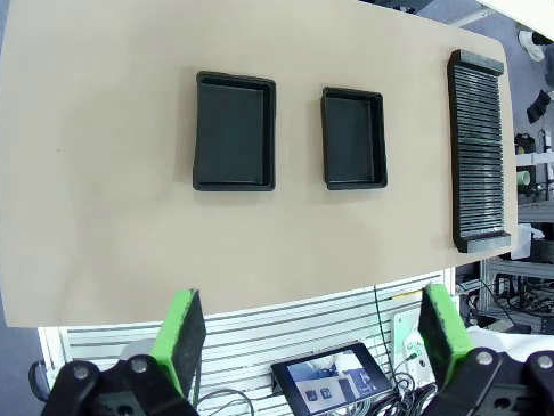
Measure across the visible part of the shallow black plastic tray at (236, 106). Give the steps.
Actual size ≈ 13.1 cm
Edge pixels: (196, 131), (273, 132)
Size in the image = √((273 − 196)² + (132 − 131)²) = 77 px
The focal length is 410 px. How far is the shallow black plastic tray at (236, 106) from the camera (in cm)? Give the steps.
Depth = focal length × actual size / size in the image = 410 × 13.1 / 77 = 69.8 cm
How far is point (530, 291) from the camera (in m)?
2.117
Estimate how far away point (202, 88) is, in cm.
65.3
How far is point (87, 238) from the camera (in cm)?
55.9
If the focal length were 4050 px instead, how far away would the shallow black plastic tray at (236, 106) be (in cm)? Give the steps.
Depth = focal length × actual size / size in the image = 4050 × 13.1 / 77 = 689.0 cm
